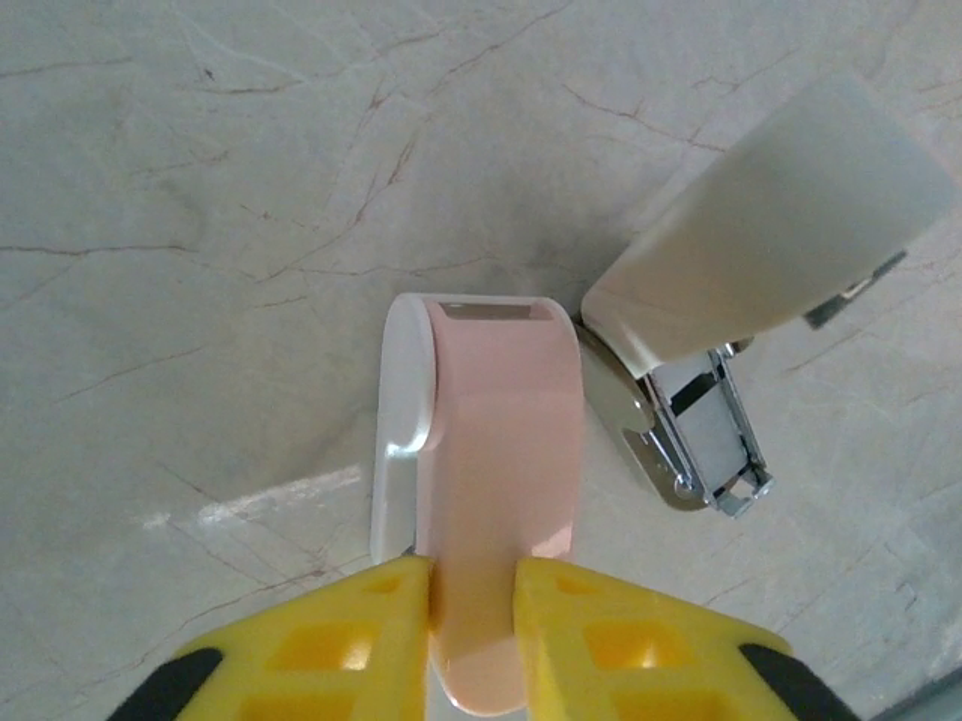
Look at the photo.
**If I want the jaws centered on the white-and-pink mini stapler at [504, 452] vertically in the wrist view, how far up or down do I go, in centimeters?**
Up: 2.2 centimeters

